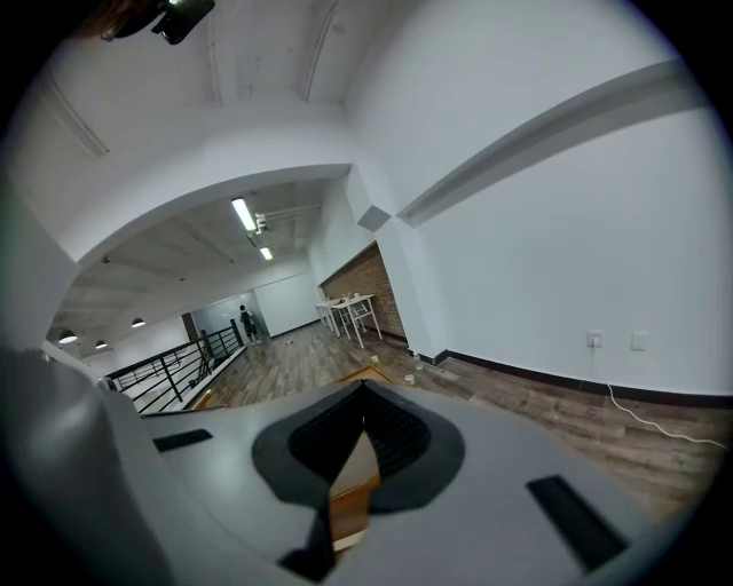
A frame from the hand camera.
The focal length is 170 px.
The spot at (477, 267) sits 1.09 meters from the camera.
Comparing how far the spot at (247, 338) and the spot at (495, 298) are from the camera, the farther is the spot at (247, 338).
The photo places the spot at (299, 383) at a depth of 2.05 meters.
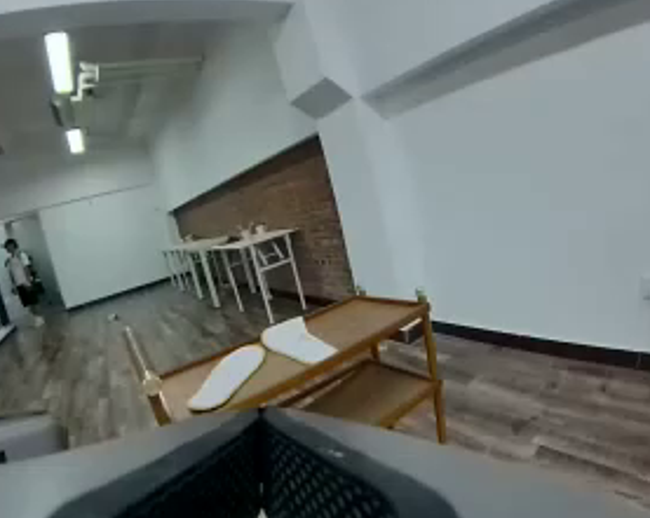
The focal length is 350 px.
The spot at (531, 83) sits 1.33 meters from the camera.
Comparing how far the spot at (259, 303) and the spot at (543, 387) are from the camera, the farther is the spot at (259, 303).
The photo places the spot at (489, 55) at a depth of 1.42 meters.
